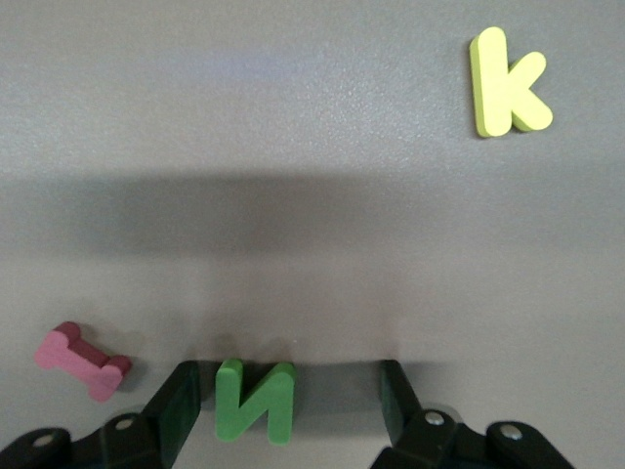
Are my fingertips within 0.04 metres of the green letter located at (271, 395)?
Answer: Yes.
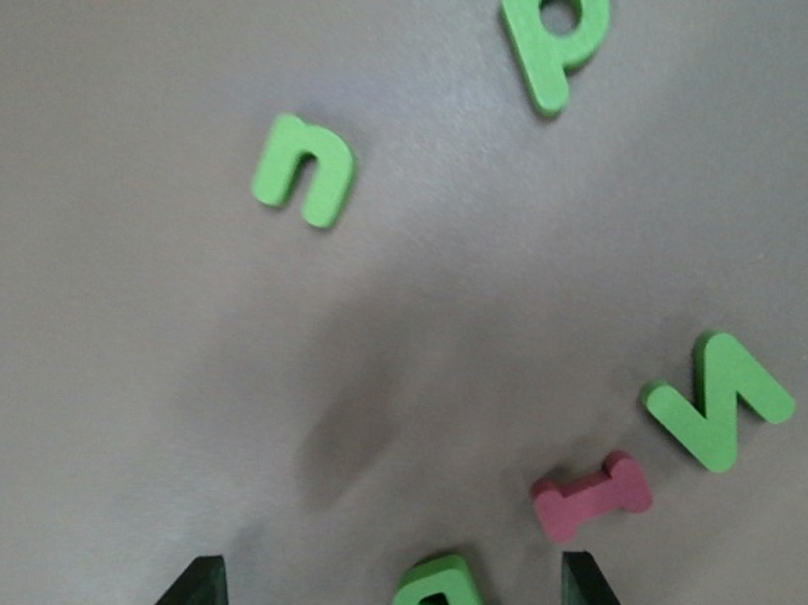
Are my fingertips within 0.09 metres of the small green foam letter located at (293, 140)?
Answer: No.
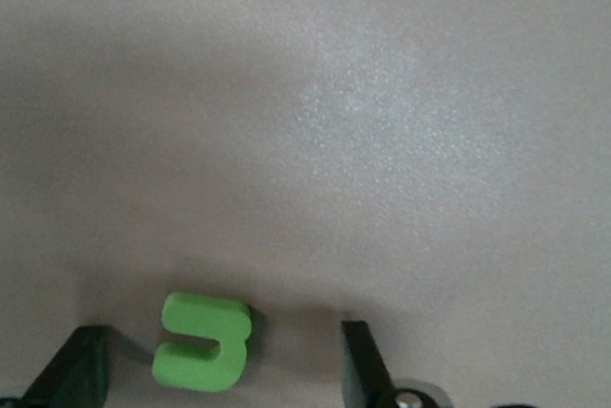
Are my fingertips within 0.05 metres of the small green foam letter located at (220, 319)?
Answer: Yes.
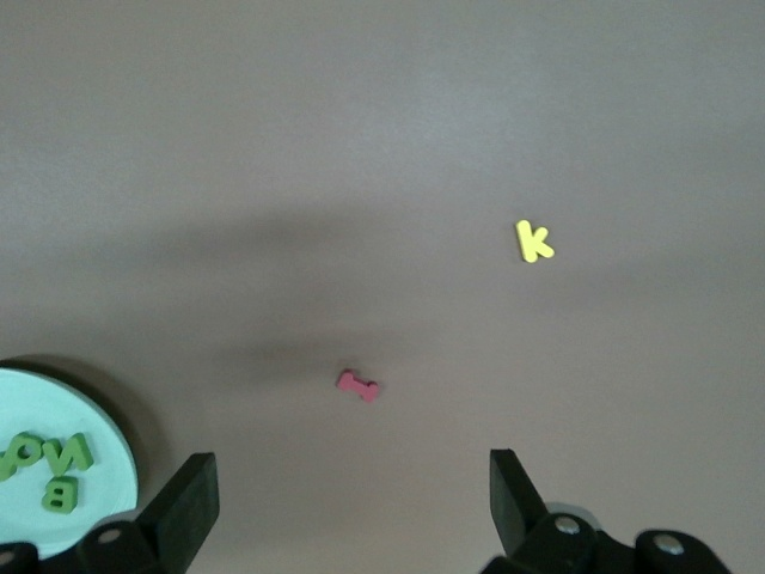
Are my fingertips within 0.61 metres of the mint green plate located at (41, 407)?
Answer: Yes.
